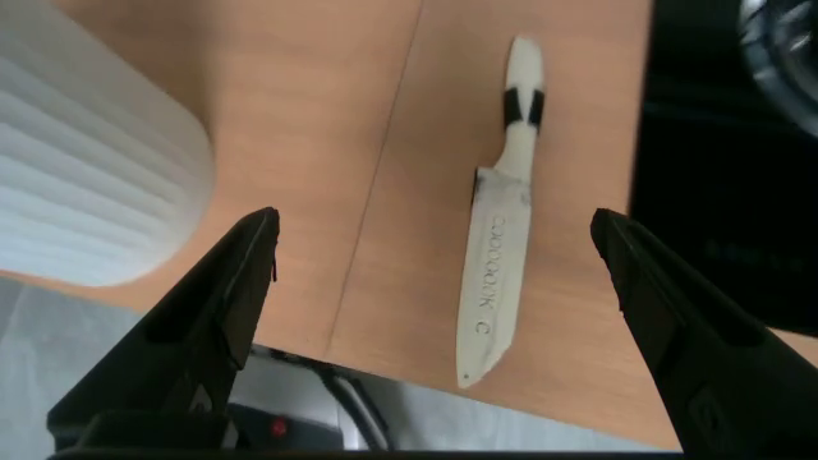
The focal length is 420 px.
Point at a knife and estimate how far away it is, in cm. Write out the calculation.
Pixel: (502, 256)
Opposite edges: (479, 379), (524, 39)
Span in the image = sqrt((524 - 479)^2 + (379 - 39)^2) = 343 px
Real span: about 28.7 cm
Distance = focal length * real span / span in the image = 420 * 28.7 / 343 = 35.1 cm
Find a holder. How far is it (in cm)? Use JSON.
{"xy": [90, 179], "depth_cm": 23.6}
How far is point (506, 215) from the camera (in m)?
0.33
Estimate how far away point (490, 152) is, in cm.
35.7
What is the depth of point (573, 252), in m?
0.33
